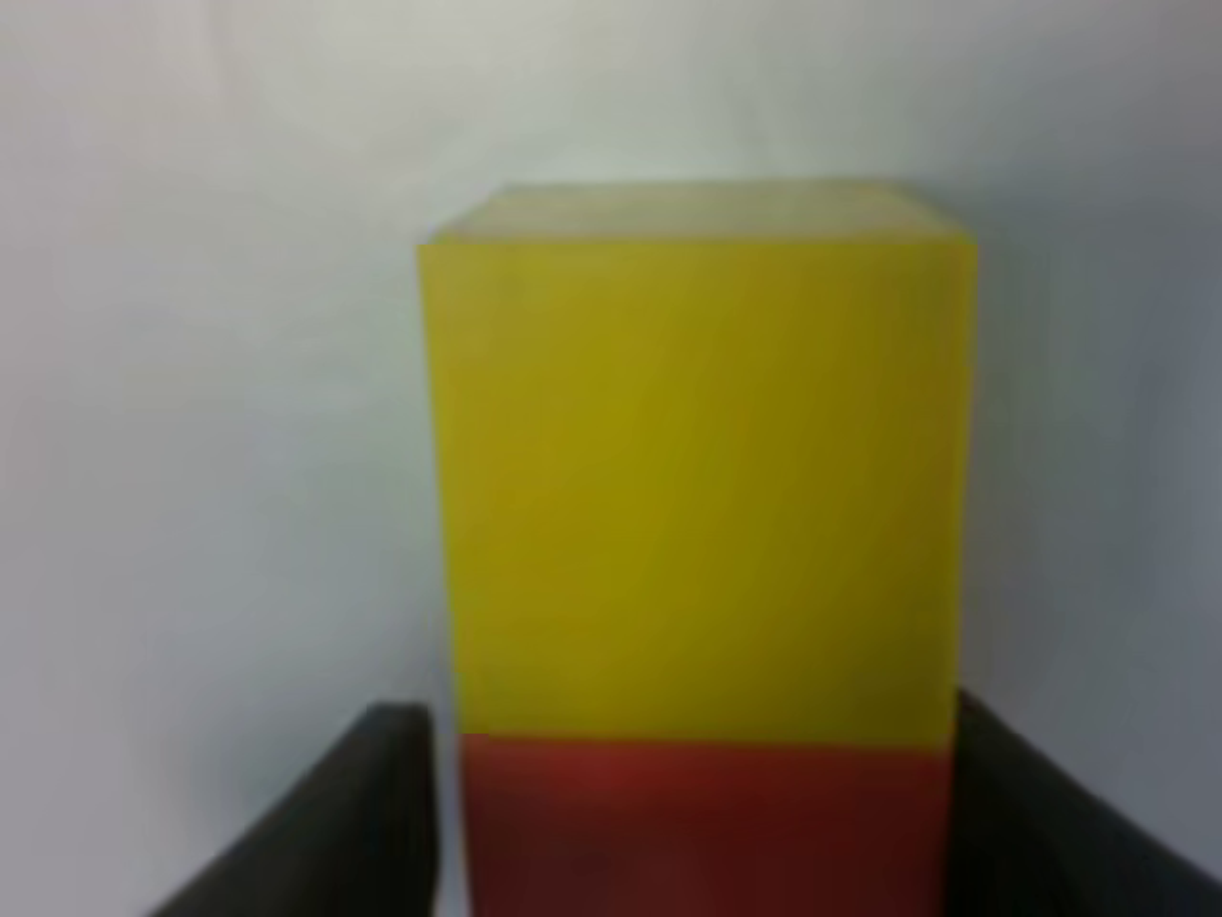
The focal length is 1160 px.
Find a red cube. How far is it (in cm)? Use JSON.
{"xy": [697, 828], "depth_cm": 10.3}
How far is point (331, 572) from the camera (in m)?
0.132
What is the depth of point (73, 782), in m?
0.141
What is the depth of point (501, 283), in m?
0.089
